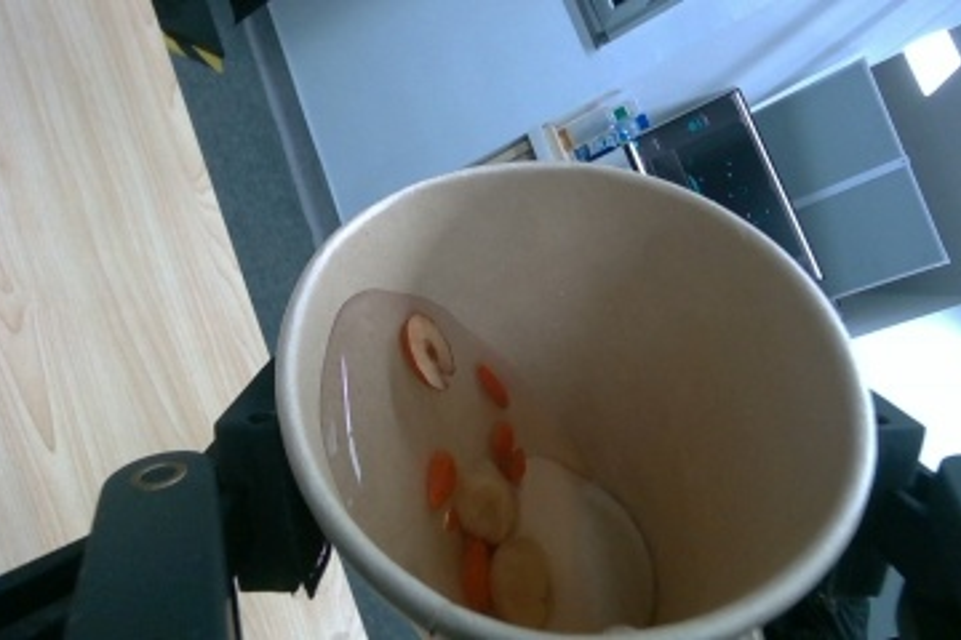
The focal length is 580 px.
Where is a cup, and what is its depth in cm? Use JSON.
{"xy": [666, 321], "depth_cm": 10.2}
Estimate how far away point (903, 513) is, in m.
0.067
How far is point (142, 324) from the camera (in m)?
0.406
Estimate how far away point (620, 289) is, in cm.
10.8
